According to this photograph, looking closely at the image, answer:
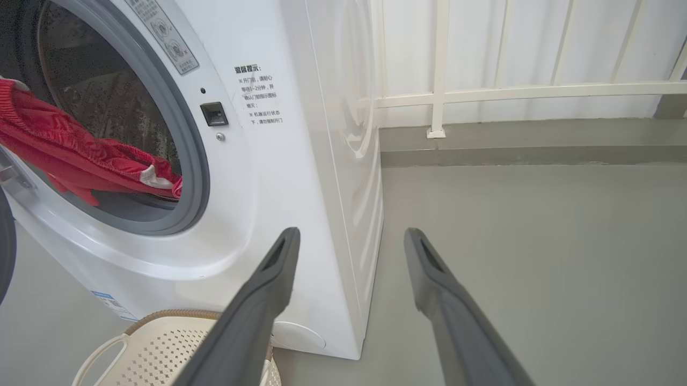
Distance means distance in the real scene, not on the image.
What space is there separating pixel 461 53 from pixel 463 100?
0.180 meters

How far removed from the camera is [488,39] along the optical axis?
990mm

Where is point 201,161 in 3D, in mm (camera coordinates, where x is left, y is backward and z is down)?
(161, -301, -61)

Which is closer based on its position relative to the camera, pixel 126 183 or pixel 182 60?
pixel 182 60

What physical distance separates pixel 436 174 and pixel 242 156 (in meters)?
0.915

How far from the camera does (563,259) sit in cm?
63.1

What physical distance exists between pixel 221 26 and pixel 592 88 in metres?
1.295

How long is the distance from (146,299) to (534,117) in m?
1.526

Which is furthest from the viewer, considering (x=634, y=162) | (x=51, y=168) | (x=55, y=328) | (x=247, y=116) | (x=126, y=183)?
(x=634, y=162)

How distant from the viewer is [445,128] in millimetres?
1220

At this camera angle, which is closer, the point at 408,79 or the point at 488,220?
the point at 488,220

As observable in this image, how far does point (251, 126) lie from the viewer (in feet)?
0.774

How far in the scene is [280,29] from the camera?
7.37 inches

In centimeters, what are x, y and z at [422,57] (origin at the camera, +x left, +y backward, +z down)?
(-33.4, -107.6, -65.5)

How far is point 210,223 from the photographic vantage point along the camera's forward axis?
36.4cm

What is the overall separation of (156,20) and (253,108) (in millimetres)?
110

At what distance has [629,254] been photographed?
60.6cm

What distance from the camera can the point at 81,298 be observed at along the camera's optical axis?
2.544ft

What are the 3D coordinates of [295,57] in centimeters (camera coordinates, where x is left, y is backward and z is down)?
(3.6, -20.3, -12.3)

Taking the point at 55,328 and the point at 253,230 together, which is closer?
the point at 253,230

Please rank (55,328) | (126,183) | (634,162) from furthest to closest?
1. (634,162)
2. (55,328)
3. (126,183)

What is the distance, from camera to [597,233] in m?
0.679

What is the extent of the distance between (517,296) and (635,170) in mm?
779
